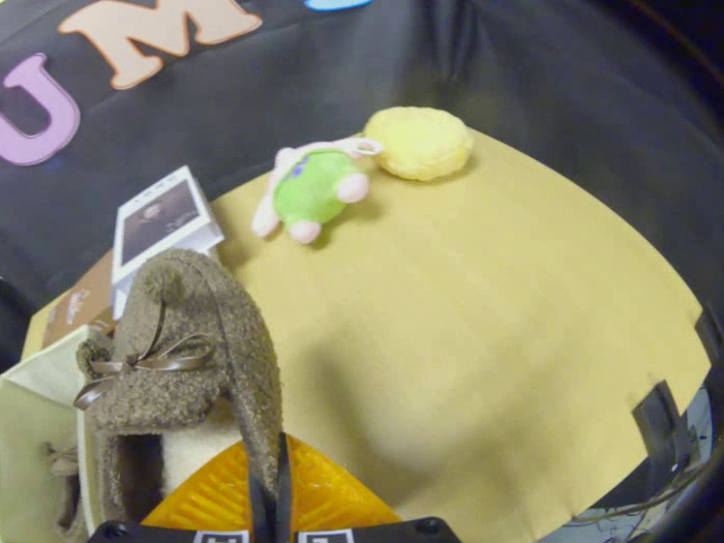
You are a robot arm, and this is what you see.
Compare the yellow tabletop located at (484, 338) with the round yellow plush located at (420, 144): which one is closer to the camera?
yellow tabletop
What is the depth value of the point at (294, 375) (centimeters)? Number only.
35.0
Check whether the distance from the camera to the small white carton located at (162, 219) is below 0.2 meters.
Nope
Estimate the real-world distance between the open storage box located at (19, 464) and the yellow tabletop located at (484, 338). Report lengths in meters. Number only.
0.552
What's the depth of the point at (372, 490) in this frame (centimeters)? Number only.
25.8
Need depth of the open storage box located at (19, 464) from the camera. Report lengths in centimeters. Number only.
16.1
